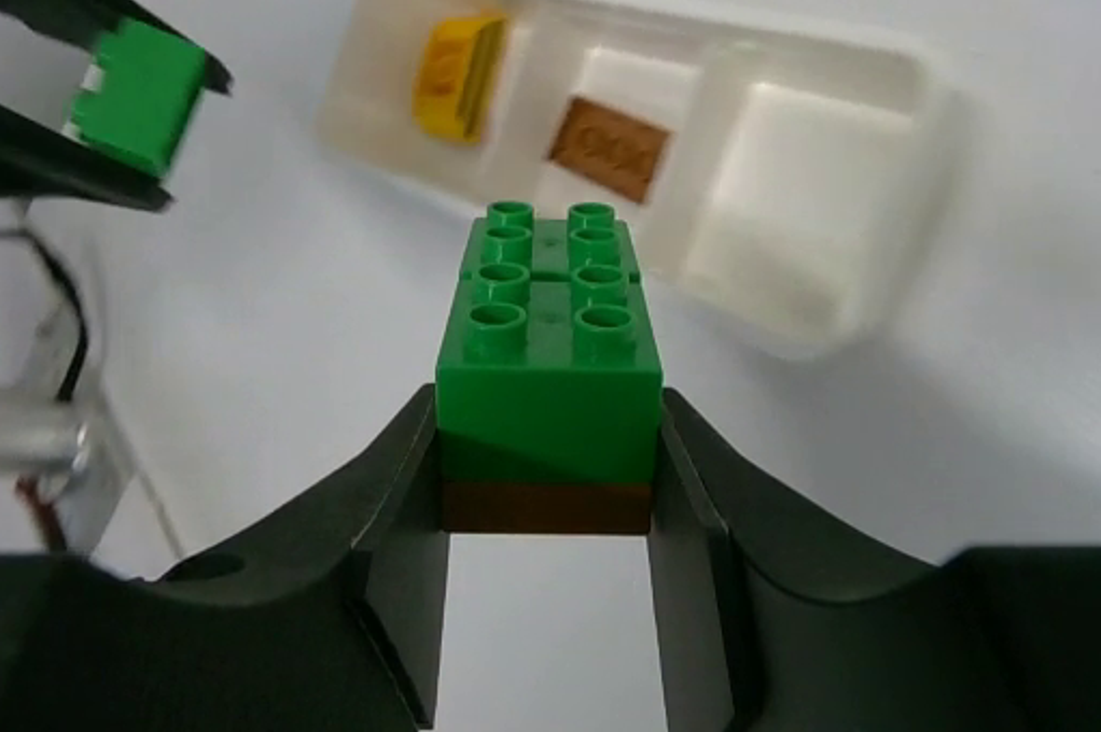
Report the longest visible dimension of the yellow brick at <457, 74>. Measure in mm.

About 60 mm

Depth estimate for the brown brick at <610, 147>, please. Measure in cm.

About 35.4 cm

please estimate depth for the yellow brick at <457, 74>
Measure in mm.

About 408 mm

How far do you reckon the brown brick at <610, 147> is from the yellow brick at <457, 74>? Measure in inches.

About 3.9 in

